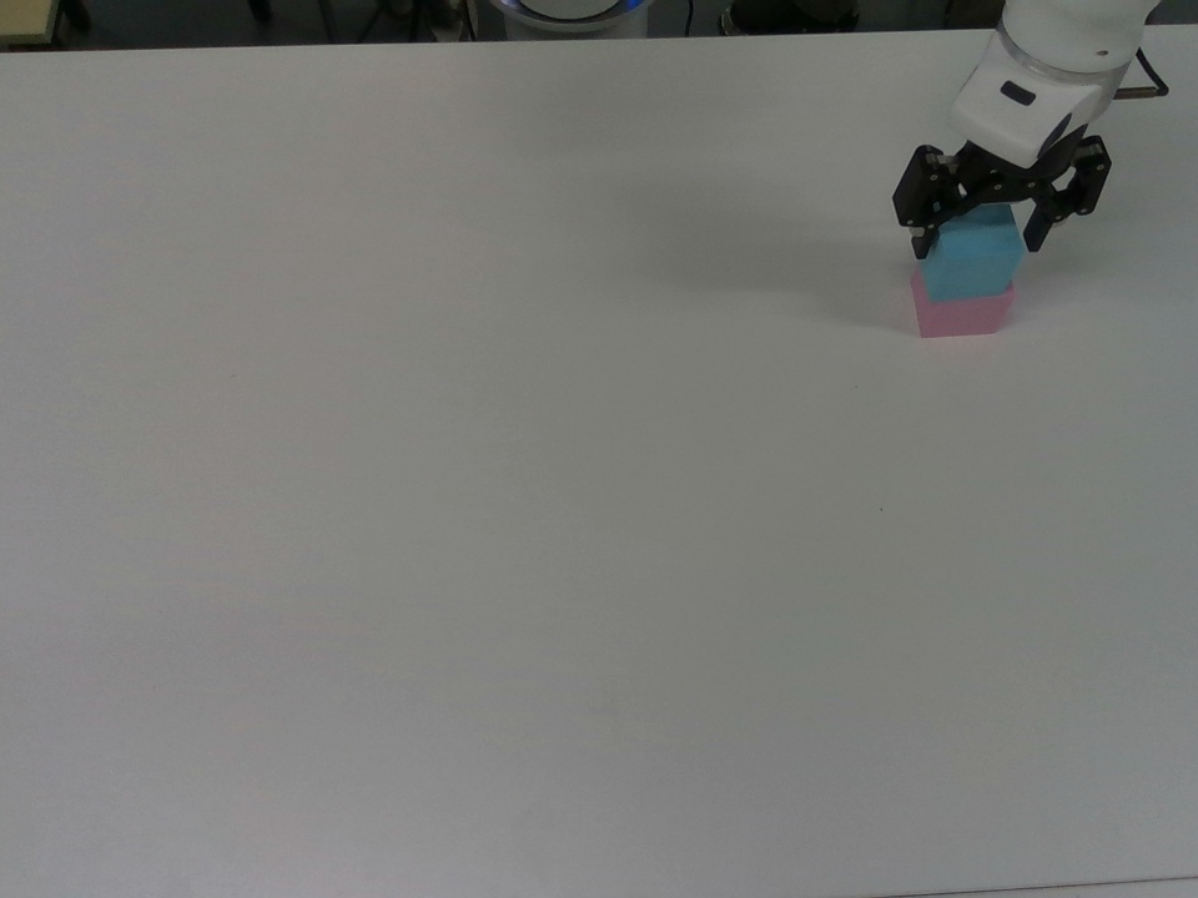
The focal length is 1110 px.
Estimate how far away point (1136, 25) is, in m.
0.676
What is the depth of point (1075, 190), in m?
0.860
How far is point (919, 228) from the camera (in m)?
0.864
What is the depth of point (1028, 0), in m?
0.682
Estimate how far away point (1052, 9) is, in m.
0.670
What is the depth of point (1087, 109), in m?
0.714
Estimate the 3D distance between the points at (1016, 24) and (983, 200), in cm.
15.3
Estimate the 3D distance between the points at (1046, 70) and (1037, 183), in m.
0.128
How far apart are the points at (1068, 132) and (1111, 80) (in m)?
0.048
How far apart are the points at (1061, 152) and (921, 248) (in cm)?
14.3
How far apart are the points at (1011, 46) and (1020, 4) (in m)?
0.026
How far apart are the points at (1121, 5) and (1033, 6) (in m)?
0.052
